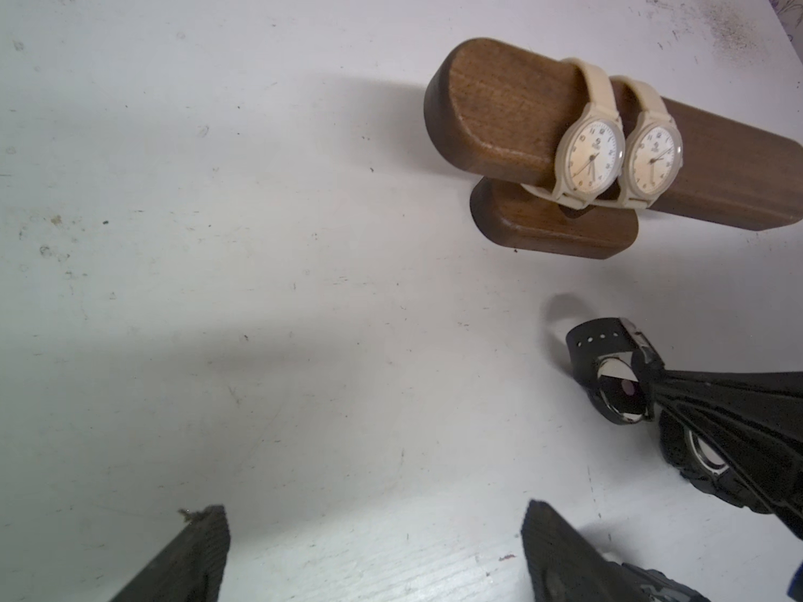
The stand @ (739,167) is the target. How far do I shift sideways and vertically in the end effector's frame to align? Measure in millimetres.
It's 201 millimetres right and 67 millimetres up in the gripper's frame.
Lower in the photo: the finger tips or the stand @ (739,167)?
The finger tips are lower in the photo.
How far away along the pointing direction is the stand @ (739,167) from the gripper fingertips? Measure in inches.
Close to 6.0 inches.
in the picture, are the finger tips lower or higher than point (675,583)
The finger tips are higher in the picture.
